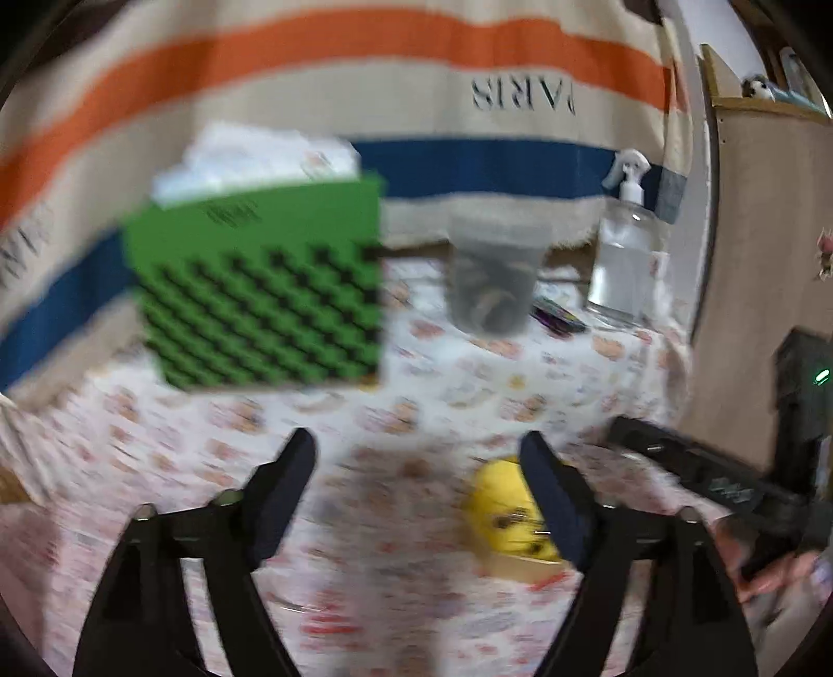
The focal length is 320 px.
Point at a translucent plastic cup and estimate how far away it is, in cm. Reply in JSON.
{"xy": [495, 262], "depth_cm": 24.8}
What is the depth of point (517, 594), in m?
0.185
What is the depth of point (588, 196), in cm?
29.0
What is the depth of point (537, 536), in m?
0.223
